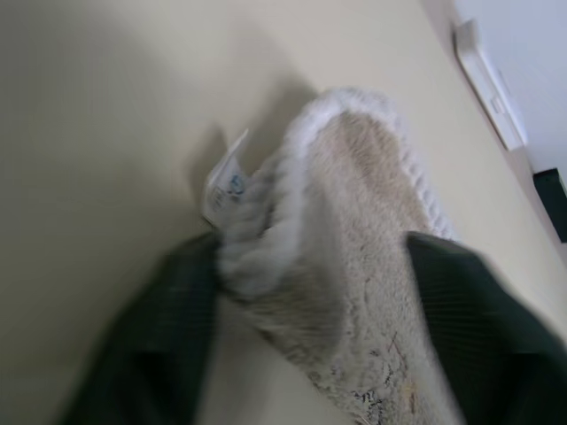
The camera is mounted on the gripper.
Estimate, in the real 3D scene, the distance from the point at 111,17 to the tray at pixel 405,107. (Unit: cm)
No tray in view, so I can't say.

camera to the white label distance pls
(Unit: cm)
Approx. 10.0 cm

